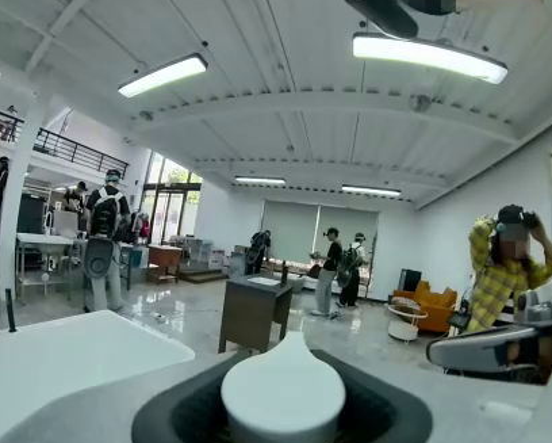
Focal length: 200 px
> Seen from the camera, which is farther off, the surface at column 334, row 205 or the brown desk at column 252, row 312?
The surface at column 334, row 205 is the farther one.
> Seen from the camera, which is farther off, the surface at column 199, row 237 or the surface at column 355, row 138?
The surface at column 199, row 237 is the farther one.
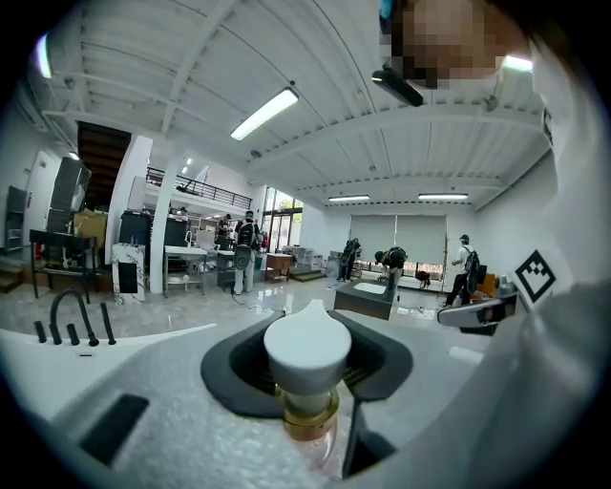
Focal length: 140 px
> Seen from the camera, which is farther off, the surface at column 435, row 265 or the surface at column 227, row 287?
The surface at column 435, row 265 is the farther one.
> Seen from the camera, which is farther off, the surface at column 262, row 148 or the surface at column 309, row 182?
The surface at column 309, row 182 is the farther one.
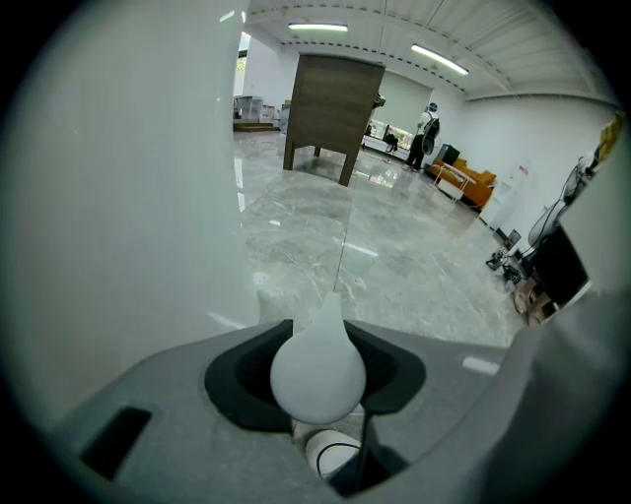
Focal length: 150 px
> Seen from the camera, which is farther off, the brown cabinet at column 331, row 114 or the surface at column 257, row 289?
The brown cabinet at column 331, row 114 is the farther one.
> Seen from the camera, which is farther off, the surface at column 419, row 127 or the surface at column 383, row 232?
The surface at column 419, row 127 is the farther one.
